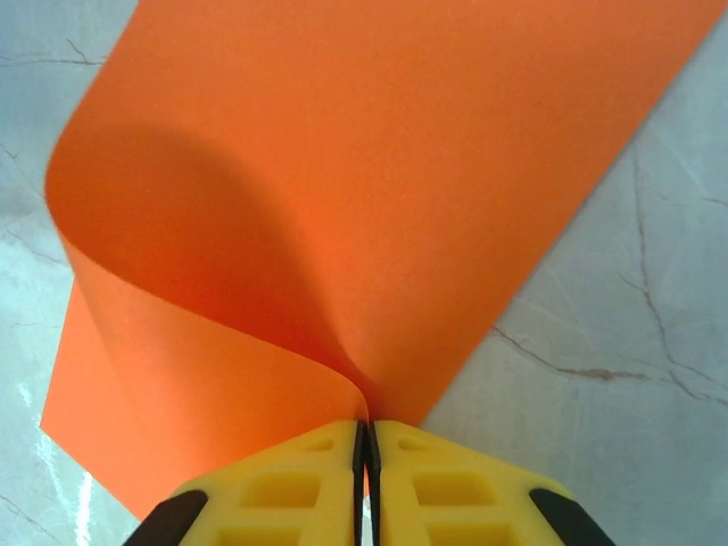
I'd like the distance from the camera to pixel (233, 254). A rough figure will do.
4 inches

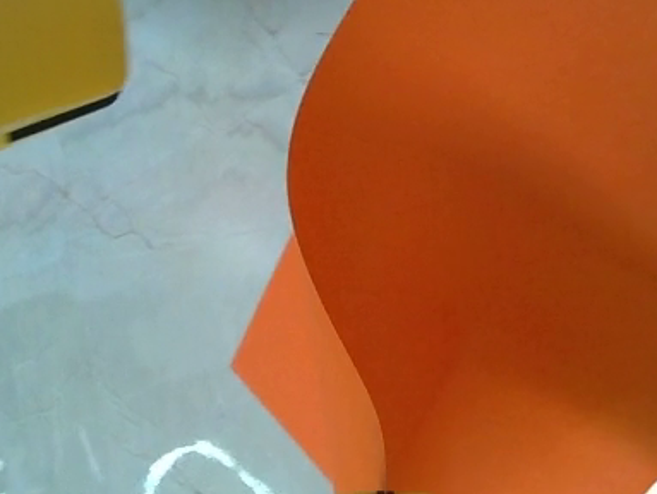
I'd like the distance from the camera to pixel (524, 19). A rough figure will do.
5 inches

